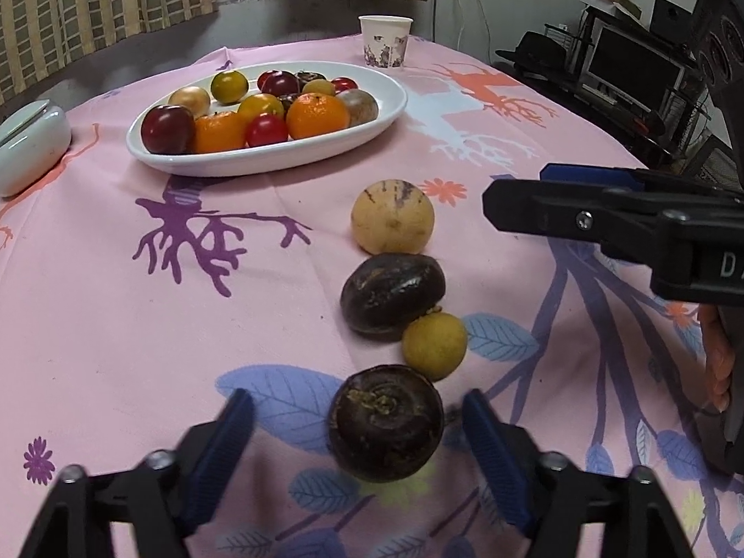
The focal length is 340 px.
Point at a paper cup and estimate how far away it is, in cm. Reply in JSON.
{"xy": [385, 34], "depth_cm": 33.3}
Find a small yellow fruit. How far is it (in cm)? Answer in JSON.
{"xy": [434, 340], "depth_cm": 12.5}
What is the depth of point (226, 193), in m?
0.207
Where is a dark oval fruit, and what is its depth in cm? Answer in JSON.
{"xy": [385, 414], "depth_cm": 11.0}
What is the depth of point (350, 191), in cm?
20.9
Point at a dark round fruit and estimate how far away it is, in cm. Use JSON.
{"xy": [168, 126], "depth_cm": 17.5}
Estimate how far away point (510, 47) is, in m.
1.005
